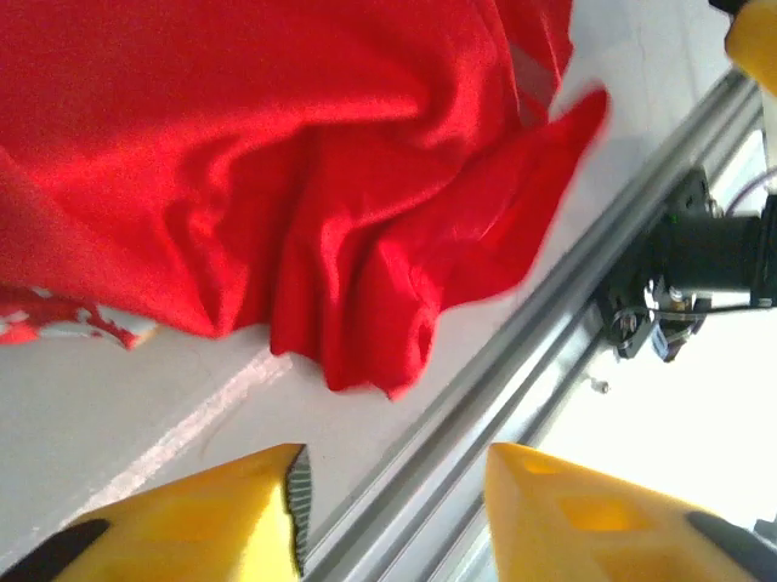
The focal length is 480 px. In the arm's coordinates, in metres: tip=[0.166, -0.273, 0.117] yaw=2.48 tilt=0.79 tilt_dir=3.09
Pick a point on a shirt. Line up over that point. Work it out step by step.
Shirt: pixel (304, 182)
Spot straight below the gripper: (218, 383)
Gap right in the picture: about 0.034 m
Gap up in the picture: about 0.075 m
Picture right, in the arm's axes = (cos(yaw), sin(yaw)) = (cos(2.48), sin(2.48)) = (-0.789, 0.614)
Picture up, in the arm's axes = (-sin(yaw), cos(yaw)) = (-0.614, -0.789)
Move = gap right * picture right + gap up * picture up = 0.034 * (-0.789, 0.614) + 0.075 * (-0.614, -0.789) = (-0.073, -0.038) m
New position = tip + move = (0.166, -0.273) + (-0.073, -0.038) = (0.093, -0.311) m
Distance to move = sqrt((-0.073)^2 + (-0.038)^2) = 0.082 m
Already lined up (within 0.02 m)? 0.082 >= 0.02, so no
